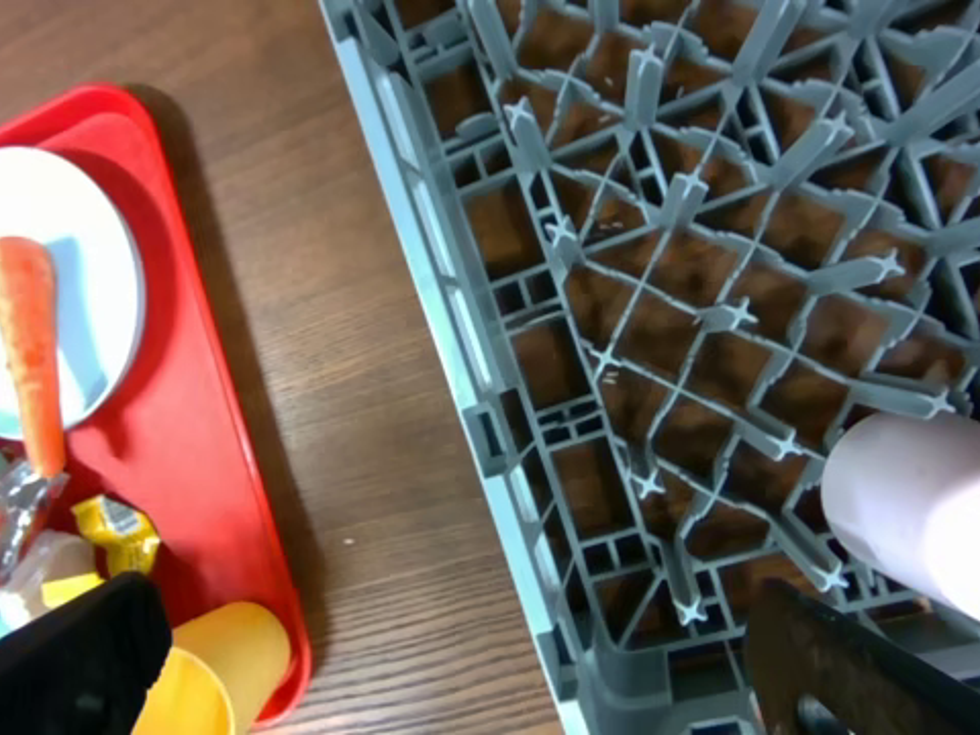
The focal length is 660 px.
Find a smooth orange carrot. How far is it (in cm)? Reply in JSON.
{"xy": [17, 262], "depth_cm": 39.4}
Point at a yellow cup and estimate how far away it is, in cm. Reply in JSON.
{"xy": [231, 654], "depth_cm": 34.9}
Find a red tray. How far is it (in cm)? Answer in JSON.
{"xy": [158, 448], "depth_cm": 42.1}
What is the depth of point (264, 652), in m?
0.371
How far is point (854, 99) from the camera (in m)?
0.292
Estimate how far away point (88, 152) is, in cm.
42.2
